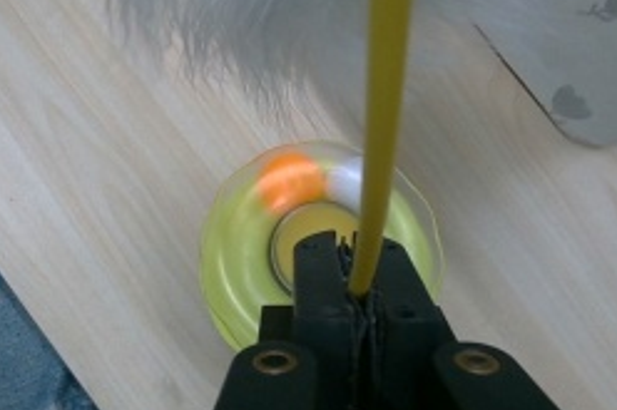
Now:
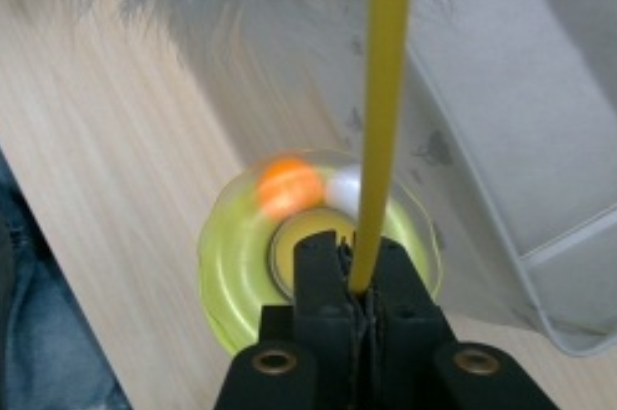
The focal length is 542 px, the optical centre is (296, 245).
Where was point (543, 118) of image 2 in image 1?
out of view
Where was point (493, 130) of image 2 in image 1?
out of view
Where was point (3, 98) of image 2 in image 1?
out of view
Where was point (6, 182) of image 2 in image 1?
out of view
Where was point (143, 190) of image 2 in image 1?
[57, 31]
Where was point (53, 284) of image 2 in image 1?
out of view
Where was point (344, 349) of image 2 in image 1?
on the gripper
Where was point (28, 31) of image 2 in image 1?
out of view
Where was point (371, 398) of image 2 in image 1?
on the gripper
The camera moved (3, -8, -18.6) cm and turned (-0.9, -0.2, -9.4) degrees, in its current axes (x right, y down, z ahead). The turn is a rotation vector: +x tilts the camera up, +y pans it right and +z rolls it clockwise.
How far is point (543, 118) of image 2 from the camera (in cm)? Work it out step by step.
Match in image 1: out of view, so can't triangulate
Depth by eye ≈ 45.2 cm
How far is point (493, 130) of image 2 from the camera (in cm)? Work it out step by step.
Match in image 1: out of view, so can't triangulate
Depth by eye ≈ 45.0 cm
